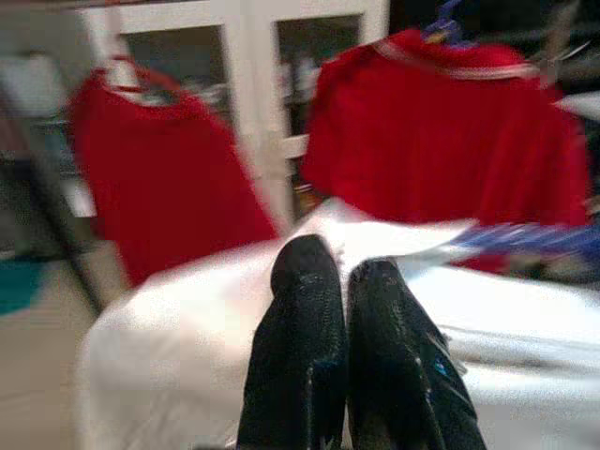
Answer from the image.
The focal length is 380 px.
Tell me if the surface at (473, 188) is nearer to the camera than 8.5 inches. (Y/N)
N
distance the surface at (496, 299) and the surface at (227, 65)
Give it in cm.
94.1
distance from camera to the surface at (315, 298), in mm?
68
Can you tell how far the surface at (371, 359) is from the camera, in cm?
6.3
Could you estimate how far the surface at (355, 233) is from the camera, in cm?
9.3
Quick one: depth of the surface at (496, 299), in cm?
10.3
